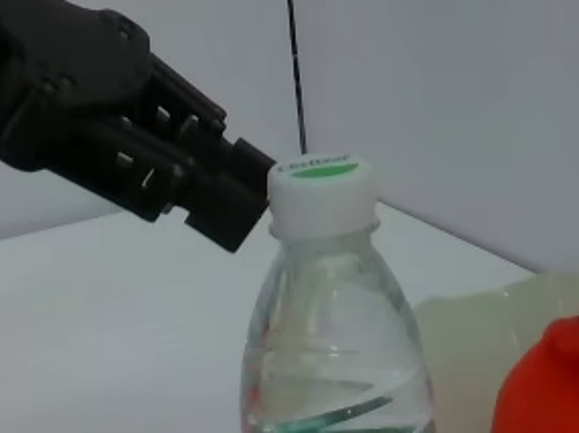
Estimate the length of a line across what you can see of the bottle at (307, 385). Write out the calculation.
Real size ≈ 5.6 cm
Endpoints: (241, 389), (427, 379)
Size in the image = √((427 − 241)² + (389 − 379)²) = 186 px
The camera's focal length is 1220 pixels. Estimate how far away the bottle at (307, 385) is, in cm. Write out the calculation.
Depth = focal length × real size / size in the image = 1220 × 5.6 / 186 = 36.7 cm
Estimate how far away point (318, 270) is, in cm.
35.5
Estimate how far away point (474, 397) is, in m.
0.541
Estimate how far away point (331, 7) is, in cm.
90.1
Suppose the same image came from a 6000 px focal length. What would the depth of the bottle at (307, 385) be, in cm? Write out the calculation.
Depth = focal length × real size / size in the image = 6000 × 5.6 / 186 = 180.6 cm
